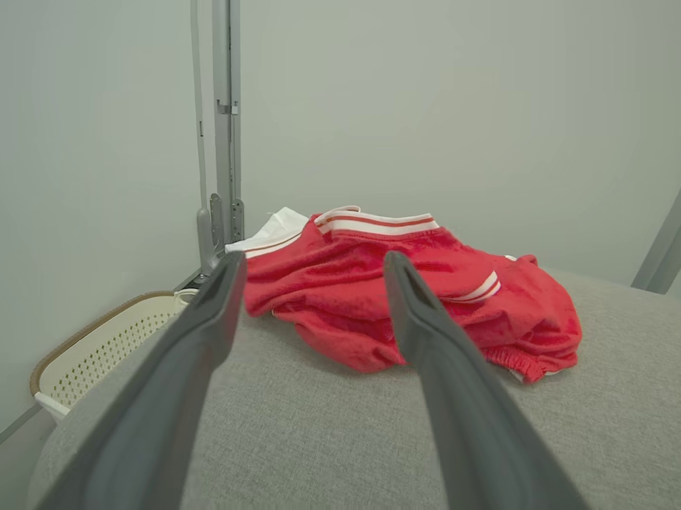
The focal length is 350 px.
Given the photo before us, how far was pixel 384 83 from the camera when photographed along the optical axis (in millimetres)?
756

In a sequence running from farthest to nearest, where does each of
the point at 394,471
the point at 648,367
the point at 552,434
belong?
the point at 648,367, the point at 552,434, the point at 394,471

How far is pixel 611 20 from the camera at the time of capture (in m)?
0.611

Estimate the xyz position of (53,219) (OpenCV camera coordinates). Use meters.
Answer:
(-0.439, -0.053, 0.478)

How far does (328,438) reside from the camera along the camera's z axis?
0.805 feet

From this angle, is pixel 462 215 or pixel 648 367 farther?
pixel 462 215

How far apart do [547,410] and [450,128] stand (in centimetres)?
62.1

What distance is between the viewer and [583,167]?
71.9 centimetres

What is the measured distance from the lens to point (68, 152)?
47.8 centimetres

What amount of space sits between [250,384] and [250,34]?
2.720ft

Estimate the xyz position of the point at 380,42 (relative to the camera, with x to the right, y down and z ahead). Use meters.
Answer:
(0.084, -0.450, 0.725)

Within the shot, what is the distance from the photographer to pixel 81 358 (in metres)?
0.561

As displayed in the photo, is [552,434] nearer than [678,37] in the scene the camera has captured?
Yes

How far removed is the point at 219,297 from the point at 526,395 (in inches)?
11.53

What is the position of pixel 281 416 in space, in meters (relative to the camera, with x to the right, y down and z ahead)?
(-0.044, 0.119, 0.255)

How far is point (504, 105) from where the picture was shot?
71.2 centimetres

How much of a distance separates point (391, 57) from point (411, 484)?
2.495 ft

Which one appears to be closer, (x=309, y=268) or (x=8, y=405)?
(x=309, y=268)

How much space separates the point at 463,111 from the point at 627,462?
0.659 meters

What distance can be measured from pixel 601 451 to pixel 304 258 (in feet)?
0.848

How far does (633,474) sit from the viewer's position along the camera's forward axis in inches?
9.64

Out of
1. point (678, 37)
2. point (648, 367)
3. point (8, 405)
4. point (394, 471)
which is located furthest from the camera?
point (678, 37)

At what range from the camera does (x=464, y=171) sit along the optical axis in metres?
0.785
